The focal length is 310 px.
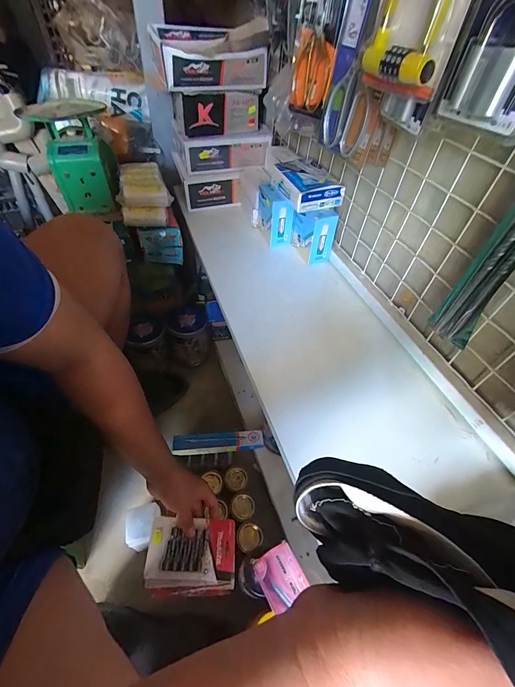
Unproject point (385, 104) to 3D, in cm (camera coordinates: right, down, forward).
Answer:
(15.7, -29.4, 37.9)

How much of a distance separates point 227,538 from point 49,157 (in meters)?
0.820

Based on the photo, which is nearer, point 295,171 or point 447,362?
point 447,362

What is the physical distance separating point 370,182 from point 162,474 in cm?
62.5

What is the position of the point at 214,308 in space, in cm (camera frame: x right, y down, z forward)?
(-11.7, -9.5, 84.4)

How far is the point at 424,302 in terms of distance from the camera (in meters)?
0.518

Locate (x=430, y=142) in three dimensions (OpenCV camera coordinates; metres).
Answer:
(0.261, -0.302, 0.464)

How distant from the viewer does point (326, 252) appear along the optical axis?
67.9 centimetres

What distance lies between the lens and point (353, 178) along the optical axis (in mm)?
628

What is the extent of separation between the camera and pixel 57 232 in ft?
1.502

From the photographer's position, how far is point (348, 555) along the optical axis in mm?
157

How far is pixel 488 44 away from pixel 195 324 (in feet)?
2.367

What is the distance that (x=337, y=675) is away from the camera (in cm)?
12.8

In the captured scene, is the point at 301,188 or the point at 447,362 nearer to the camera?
the point at 447,362

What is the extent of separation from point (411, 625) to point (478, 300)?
362mm

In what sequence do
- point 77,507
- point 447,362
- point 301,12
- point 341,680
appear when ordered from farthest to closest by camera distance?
point 301,12, point 447,362, point 77,507, point 341,680

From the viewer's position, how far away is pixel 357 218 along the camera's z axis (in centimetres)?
62.9

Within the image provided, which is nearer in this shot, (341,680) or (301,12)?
(341,680)

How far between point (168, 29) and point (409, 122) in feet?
2.134

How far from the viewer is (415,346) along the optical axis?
0.528 metres

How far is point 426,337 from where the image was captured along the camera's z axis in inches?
20.99

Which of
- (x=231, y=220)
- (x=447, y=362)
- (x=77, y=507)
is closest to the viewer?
(x=77, y=507)

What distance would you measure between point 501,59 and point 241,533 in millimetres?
742
